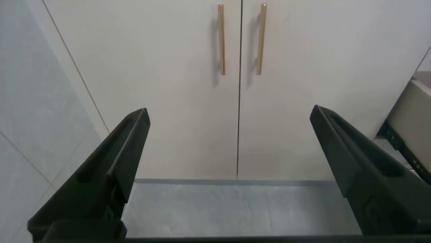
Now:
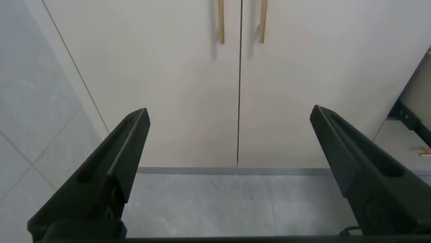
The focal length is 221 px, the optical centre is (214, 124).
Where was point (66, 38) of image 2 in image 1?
[80, 67]
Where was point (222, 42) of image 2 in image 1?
[223, 73]
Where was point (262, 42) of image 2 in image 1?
[259, 73]
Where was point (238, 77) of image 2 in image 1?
[238, 102]
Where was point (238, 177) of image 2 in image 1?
[238, 187]
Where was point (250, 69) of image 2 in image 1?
[248, 94]
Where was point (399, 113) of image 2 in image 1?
[386, 133]
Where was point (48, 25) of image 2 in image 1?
[65, 56]
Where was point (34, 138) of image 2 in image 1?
[52, 159]
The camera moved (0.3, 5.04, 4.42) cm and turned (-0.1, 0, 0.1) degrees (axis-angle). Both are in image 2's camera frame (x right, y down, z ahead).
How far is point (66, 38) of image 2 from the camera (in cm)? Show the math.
Match in image 1: (80, 67)
Lens distortion: small
With the camera's turn undone = (80, 67) rotated by (0.1, 0, -0.1) degrees = (80, 67)
Shift in y = 67 - 38 = 29 px
Pixels from centre = 67 - 124 = -57 px
Depth = (focal length * move down - pixels from centre * move ahead) / shift = (221 * 5.04 - (-57) * 4.42) / 29 = (1113.84 - (-251.94)) / 29 = 1365.78 / 29 = 47.1 cm
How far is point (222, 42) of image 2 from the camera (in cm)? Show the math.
Match in image 1: (223, 73)
Lens distortion: small
With the camera's turn undone = (223, 73) rotated by (0.1, 0, -0.1) degrees = (223, 73)
Shift in y = 73 - 42 = 31 px
Pixels from centre = 73 - 124 = -51 px
Depth = (focal length * move down - pixels from centre * move ahead) / shift = (221 * 5.04 - (-51) * 4.42) / 31 = (1113.84 - (-225.42)) / 31 = 1339.26 / 31 = 43.2 cm
